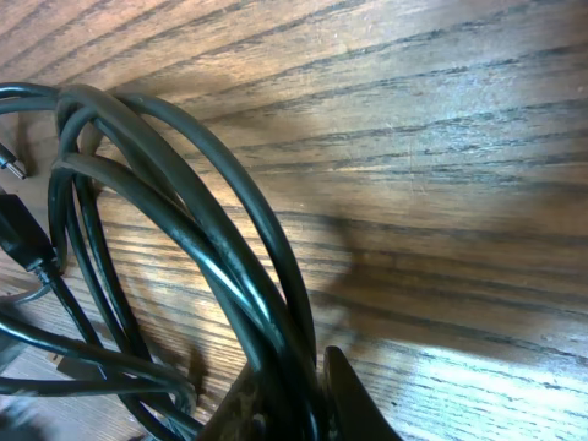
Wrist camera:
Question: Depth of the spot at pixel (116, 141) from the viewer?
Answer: 9.1 cm.

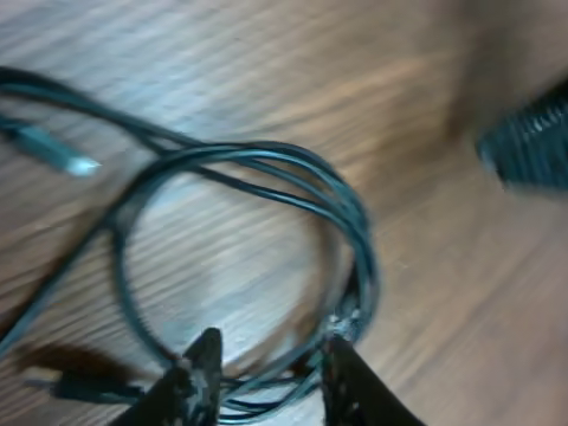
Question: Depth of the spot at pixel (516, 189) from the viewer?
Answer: 28.1 cm.

